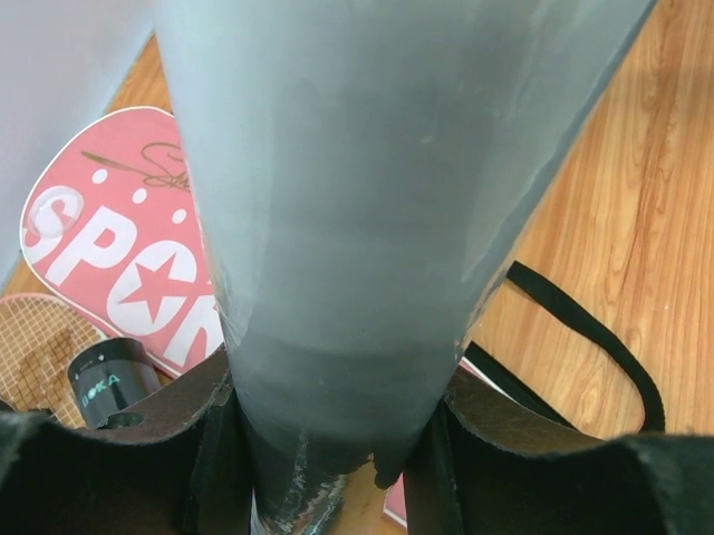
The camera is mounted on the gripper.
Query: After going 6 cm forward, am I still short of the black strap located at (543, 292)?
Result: yes
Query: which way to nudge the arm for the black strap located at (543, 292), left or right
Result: right
